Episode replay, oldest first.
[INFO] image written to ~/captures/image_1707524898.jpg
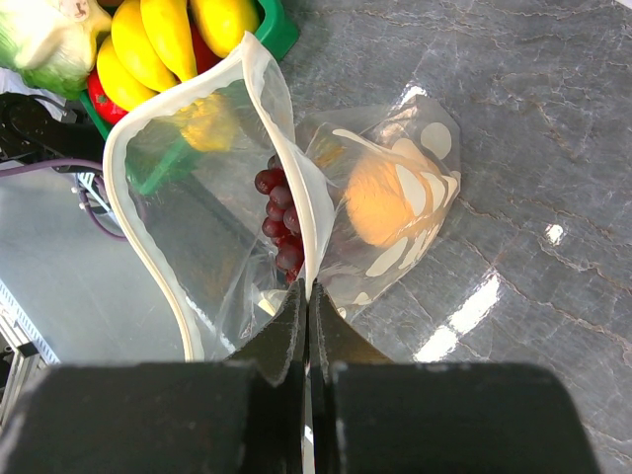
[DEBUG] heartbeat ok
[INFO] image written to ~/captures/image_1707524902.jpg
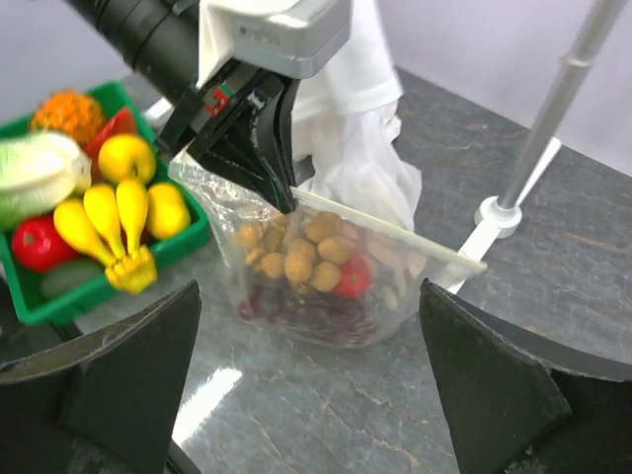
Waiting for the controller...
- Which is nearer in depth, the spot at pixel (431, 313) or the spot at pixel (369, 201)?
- The spot at pixel (431, 313).
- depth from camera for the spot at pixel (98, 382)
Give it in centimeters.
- 7.8 centimetres.
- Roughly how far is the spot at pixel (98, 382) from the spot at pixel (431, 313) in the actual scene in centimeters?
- 10.3 centimetres.
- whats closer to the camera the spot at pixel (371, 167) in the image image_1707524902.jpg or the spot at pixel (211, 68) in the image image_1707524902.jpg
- The spot at pixel (211, 68) in the image image_1707524902.jpg.
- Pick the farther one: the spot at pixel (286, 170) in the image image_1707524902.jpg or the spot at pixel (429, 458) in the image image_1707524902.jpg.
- The spot at pixel (429, 458) in the image image_1707524902.jpg.
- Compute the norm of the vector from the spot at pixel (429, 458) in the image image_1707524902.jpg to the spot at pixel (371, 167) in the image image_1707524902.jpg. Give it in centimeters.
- 35.9 centimetres.
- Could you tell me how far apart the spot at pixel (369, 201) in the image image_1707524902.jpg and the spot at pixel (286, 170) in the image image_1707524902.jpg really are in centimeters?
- 27.4 centimetres.
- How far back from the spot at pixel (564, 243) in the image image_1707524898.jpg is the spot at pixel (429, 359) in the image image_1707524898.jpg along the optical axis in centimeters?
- 6.8 centimetres.
